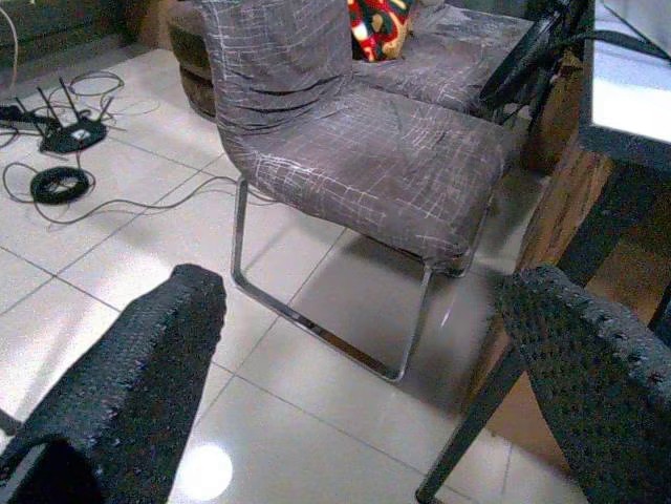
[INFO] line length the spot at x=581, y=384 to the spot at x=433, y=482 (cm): 70
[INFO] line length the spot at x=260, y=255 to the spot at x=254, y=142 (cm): 43
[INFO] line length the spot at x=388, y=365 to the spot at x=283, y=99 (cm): 58
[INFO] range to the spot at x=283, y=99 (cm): 80
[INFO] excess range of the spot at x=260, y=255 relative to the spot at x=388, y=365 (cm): 21
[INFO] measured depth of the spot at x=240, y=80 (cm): 70
